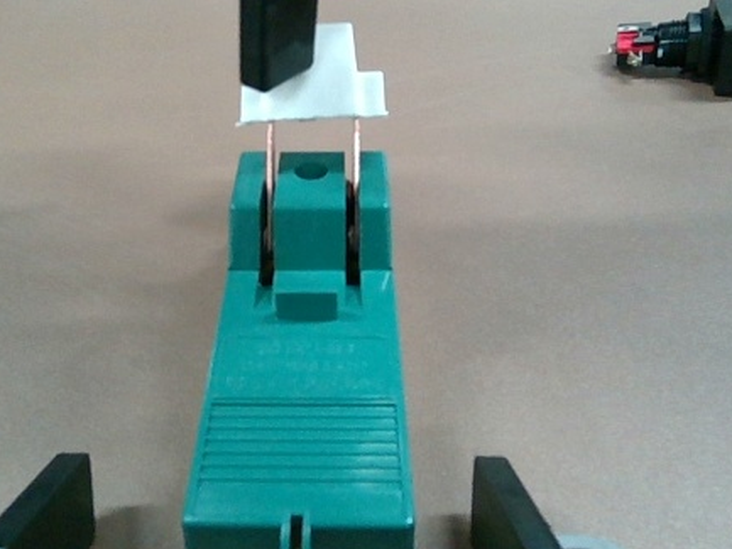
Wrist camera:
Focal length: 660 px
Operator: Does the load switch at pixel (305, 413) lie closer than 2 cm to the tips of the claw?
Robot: no
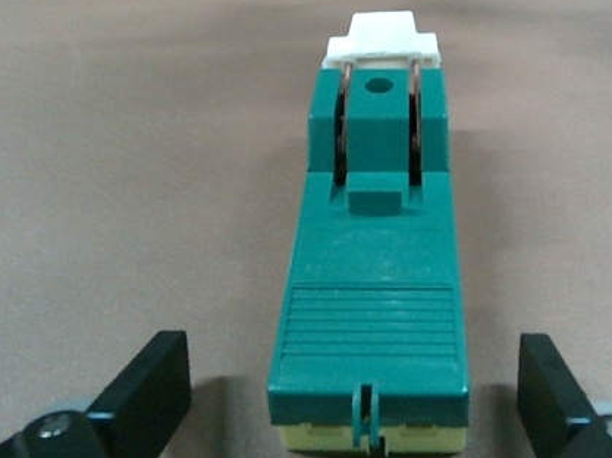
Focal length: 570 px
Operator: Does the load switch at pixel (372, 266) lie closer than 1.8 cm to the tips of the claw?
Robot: no
